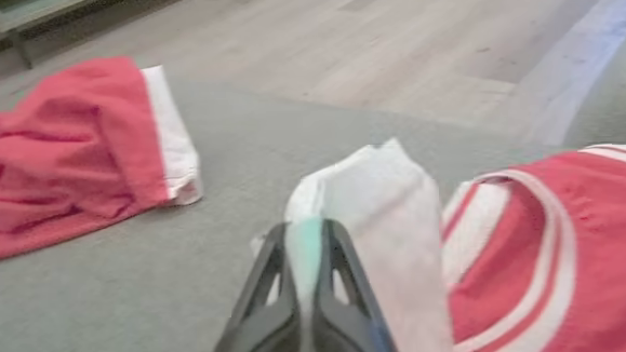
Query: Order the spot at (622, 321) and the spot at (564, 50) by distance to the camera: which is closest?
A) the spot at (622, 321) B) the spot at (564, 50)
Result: A) the spot at (622, 321)
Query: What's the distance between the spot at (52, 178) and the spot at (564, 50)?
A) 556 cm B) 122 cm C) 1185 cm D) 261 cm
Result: B) 122 cm
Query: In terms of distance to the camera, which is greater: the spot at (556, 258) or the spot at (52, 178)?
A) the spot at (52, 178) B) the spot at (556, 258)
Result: A) the spot at (52, 178)
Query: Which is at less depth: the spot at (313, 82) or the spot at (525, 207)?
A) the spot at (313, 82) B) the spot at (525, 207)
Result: B) the spot at (525, 207)
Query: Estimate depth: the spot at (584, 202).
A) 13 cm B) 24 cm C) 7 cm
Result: B) 24 cm
